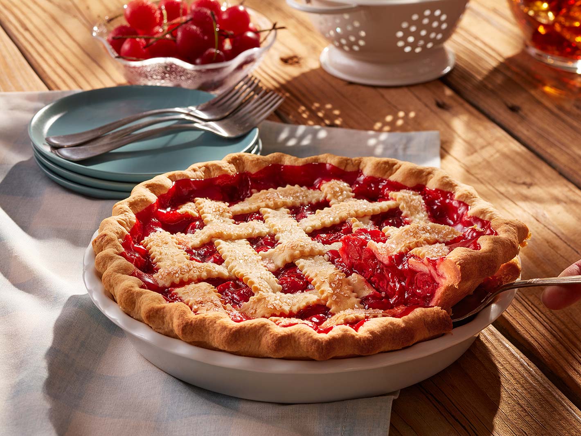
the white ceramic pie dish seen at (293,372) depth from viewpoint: 528mm
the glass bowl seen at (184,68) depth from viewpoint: 819mm
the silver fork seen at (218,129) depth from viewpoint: 764mm
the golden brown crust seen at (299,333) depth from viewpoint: 532mm
